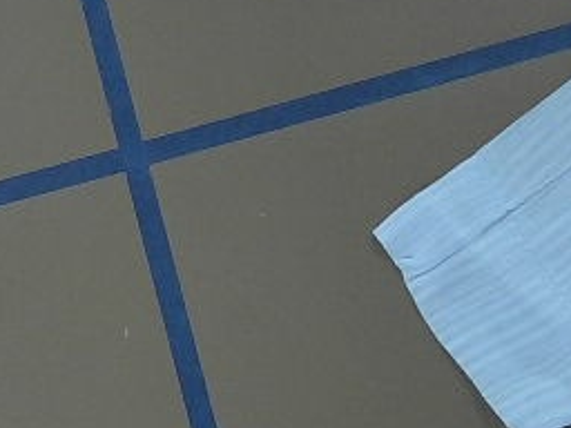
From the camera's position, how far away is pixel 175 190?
1.350ft

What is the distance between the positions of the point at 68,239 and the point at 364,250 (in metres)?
0.118

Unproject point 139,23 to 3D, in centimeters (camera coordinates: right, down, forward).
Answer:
(-5.9, -7.7, 42.1)

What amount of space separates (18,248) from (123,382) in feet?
0.223

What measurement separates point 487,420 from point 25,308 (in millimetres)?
185

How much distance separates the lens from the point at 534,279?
40.4cm

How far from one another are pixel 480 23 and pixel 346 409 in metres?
0.162

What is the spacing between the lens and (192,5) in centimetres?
42.2

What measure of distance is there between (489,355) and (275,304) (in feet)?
0.277

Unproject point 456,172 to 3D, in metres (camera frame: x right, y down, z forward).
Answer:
(0.066, -0.016, 0.409)

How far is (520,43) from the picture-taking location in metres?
0.419

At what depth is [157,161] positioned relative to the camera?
0.413 metres

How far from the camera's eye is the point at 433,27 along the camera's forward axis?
419 millimetres

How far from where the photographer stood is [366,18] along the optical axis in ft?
1.378

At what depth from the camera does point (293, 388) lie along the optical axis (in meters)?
0.401

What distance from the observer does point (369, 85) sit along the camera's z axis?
0.417 m

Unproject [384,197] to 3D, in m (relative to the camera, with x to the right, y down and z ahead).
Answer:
(0.039, -0.006, 0.411)

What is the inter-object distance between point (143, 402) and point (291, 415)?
0.058m
